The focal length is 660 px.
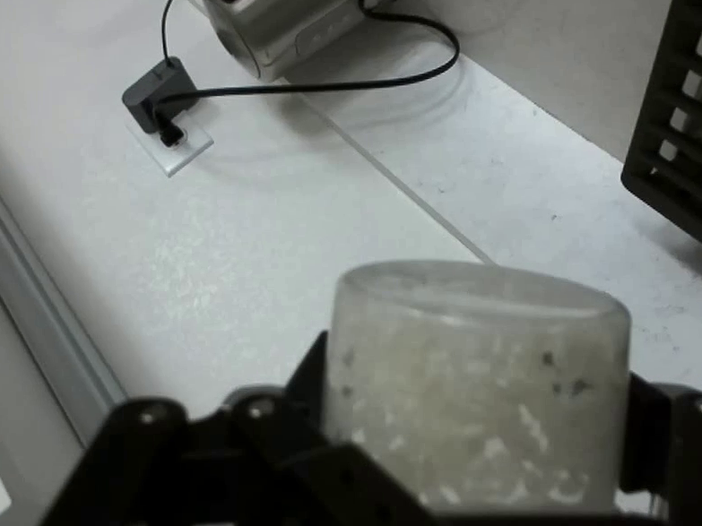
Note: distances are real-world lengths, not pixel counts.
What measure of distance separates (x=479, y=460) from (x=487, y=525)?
22 mm

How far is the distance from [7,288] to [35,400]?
0.163 m

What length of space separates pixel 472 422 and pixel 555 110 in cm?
60.1

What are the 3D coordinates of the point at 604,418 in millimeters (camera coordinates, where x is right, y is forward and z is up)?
(48, 127, -30)

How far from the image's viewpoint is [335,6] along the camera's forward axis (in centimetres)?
66.4

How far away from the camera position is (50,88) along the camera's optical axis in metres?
0.865

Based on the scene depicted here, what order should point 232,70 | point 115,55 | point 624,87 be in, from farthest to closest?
point 115,55, point 232,70, point 624,87

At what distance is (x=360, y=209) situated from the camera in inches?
26.85

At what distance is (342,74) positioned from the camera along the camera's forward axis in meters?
0.746

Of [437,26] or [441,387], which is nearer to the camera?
[441,387]

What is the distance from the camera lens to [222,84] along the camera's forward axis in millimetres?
797

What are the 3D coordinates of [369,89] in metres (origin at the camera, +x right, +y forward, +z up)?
(0.020, 0.731, 0.190)

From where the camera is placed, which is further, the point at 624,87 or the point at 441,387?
the point at 624,87

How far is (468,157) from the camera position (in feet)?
2.191

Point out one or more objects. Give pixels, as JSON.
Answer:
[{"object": "clear cup", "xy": [481, 339]}]

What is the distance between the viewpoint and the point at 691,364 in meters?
0.538

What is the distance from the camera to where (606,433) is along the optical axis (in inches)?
5.02

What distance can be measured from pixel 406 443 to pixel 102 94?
0.829 meters
